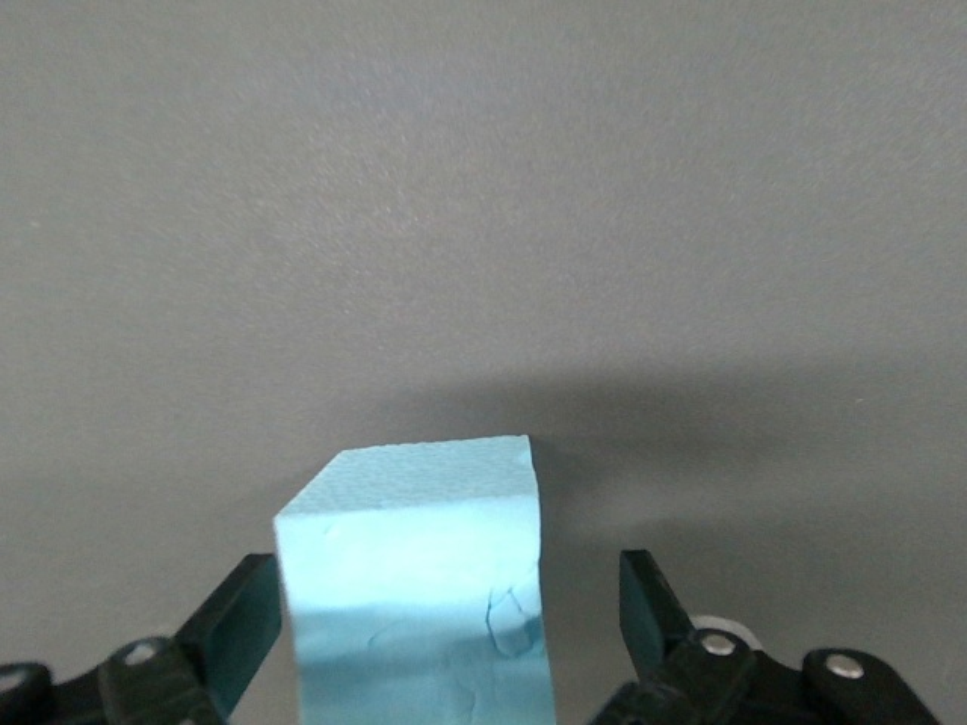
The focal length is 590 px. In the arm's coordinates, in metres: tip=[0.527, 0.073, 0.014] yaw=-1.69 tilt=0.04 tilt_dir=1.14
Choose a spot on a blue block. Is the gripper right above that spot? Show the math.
Blue block: pixel (411, 542)
Spot straight below the gripper: (451, 590)
Error right in the picture ~ -0.003 m
Error up in the picture ~ 0.029 m
Picture right, in the arm's axes = (cos(yaw), sin(yaw)) = (cos(-1.69), sin(-1.69)) = (-0.119, -0.993)
Picture up, in the arm's axes = (-sin(yaw), cos(yaw)) = (0.993, -0.119)
Move = error right * picture right + error up * picture up = -0.003 * (-0.119, -0.993) + 0.029 * (0.993, -0.119) = (0.029, 0.000) m
Target = tip + move = (0.527, 0.073) + (0.029, 0.000) = (0.556, 0.073) m
Length of the move = sqrt(0.029**2 + 0.000**2) = 0.029 m
Lined up (within 0.02 m)? 0.029 >= 0.02, so no
